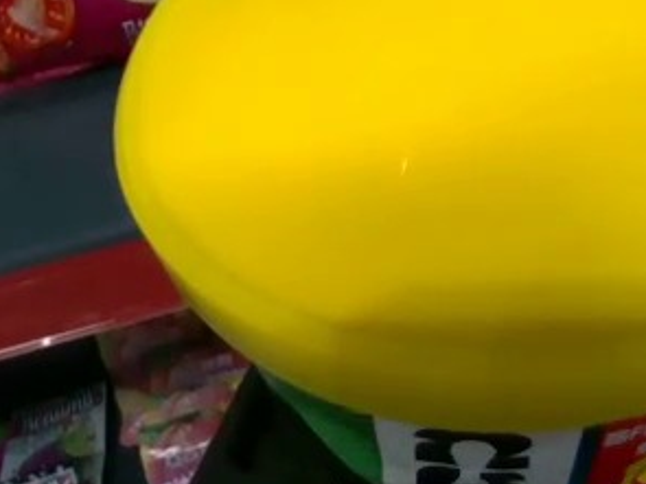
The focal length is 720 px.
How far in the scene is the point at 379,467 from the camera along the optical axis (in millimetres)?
62

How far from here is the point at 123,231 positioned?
1.118ft

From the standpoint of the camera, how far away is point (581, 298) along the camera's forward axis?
0.155 ft

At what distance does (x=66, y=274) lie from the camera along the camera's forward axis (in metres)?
0.339

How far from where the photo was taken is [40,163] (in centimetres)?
40.0

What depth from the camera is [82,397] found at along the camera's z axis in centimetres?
79.9

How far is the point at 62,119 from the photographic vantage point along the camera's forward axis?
0.432m

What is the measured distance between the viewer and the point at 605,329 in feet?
0.153

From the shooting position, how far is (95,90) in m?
0.449
